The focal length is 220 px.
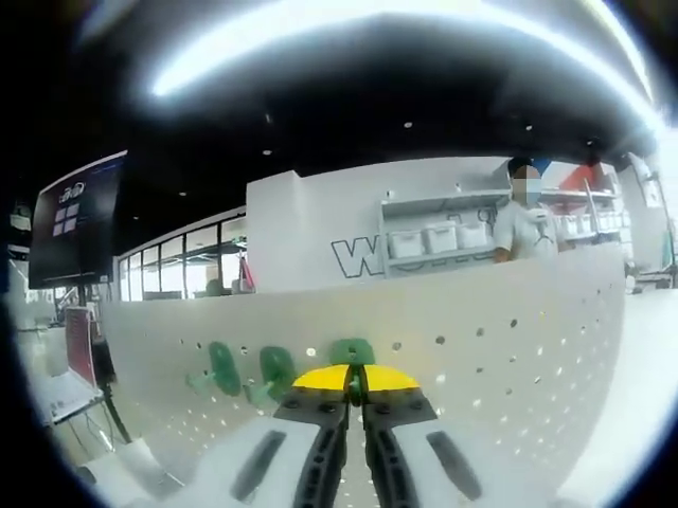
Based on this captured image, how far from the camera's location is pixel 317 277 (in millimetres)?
2732

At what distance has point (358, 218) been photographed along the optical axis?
2715 millimetres

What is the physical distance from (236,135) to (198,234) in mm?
2681

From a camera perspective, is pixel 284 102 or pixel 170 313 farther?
pixel 284 102

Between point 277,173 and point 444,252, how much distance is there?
233.5cm

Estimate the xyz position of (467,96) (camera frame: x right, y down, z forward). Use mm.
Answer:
(1169, -1663, 1604)

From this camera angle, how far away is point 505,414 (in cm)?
10.5

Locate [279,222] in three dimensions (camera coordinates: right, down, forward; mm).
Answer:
(-913, -462, 2656)

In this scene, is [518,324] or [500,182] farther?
[500,182]

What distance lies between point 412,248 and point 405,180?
109.8 cm

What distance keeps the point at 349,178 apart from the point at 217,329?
2.863 metres

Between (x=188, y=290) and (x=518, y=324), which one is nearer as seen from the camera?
(x=518, y=324)

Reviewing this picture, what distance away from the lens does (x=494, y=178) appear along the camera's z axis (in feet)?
7.831

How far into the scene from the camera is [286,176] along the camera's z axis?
2703mm

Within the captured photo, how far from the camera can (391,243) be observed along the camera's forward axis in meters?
2.017

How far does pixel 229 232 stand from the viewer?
3.577 meters

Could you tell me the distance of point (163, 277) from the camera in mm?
3804

